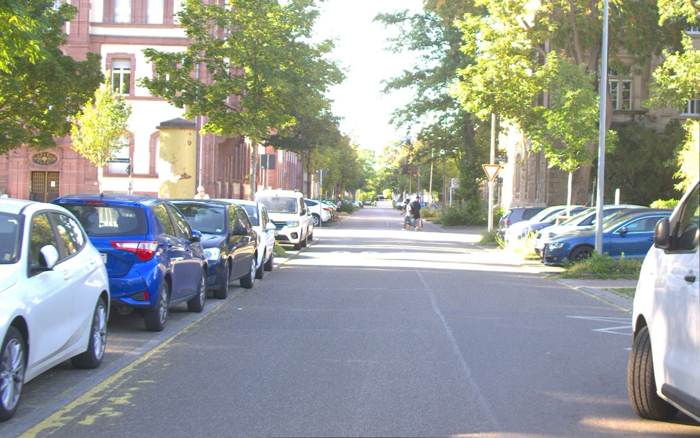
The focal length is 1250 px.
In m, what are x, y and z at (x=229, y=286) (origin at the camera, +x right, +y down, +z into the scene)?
(-1.75, 1.05, 18.49)

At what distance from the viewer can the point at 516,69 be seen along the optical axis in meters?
46.2

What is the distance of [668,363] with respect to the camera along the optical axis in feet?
27.6

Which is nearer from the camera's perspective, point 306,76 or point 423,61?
point 306,76

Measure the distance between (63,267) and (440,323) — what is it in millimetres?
7425

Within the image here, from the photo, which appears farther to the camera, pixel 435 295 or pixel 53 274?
pixel 435 295

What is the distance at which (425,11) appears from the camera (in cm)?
7833

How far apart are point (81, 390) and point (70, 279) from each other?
0.91 metres

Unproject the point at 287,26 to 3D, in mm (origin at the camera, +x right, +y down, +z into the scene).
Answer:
(-1650, -5070, 33951)

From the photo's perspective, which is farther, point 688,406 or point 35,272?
point 35,272

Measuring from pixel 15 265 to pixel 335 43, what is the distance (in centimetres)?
2771

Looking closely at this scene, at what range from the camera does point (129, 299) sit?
44.1 feet

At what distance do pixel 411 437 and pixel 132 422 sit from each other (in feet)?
6.50

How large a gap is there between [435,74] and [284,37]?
45547 mm

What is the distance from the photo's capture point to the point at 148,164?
70449 mm

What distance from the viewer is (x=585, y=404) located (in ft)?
31.5

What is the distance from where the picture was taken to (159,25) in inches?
2770

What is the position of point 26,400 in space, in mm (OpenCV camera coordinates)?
(-2171, 1250, 8443)

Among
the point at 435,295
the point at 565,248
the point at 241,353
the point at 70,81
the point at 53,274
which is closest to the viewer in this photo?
the point at 53,274

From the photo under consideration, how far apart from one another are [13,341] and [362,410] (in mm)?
2608

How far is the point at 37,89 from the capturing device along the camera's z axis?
50651 mm

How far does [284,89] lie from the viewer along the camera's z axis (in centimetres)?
3172

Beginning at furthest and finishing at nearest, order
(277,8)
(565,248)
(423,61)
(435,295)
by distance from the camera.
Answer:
(423,61), (277,8), (565,248), (435,295)
